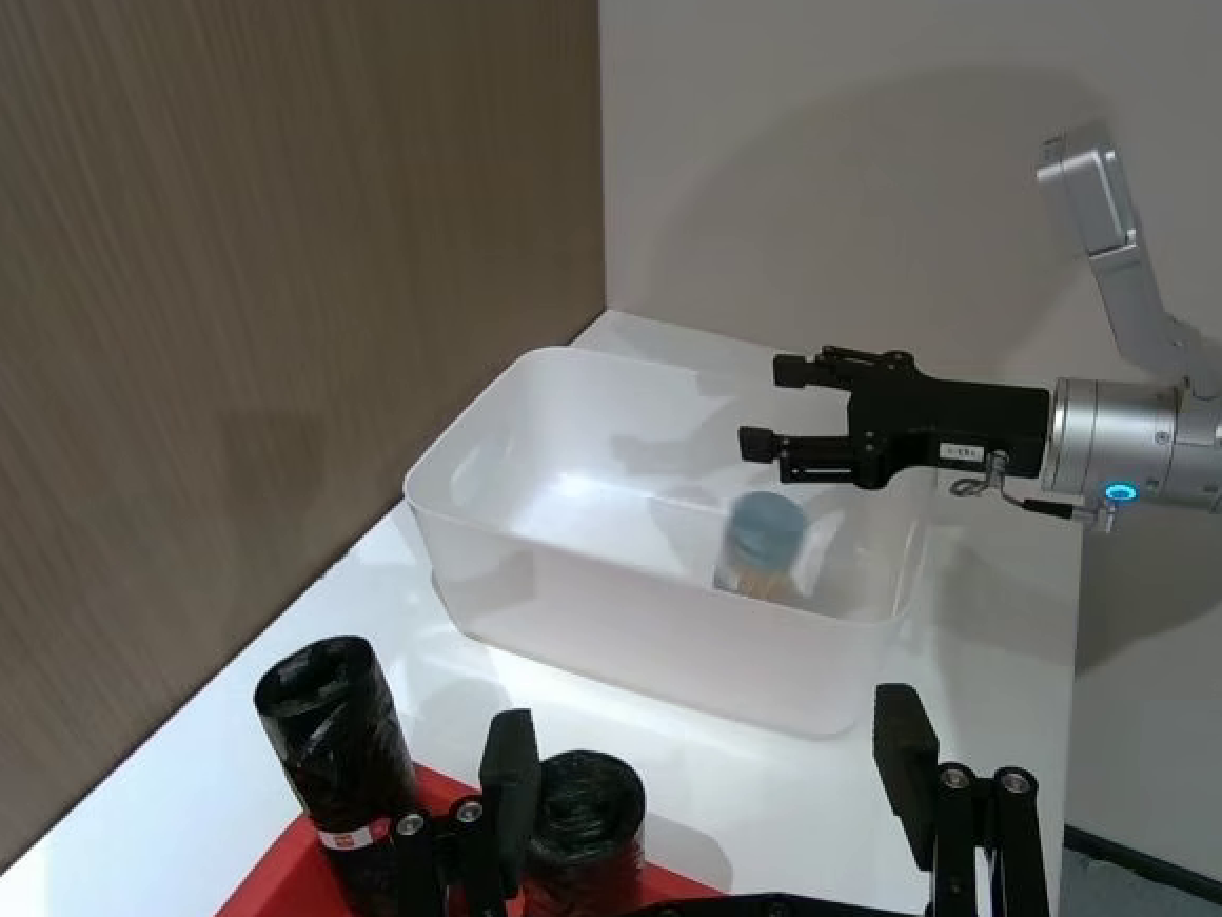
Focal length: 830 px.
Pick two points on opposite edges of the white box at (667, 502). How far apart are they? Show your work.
Actual size ≈ 22.0 cm
Endpoints: (622, 684), (699, 373)
Size in the image = √((699 − 622)² + (684 − 373)²) = 320 px
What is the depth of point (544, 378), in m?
0.62
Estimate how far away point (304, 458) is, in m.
0.54
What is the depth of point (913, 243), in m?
0.74
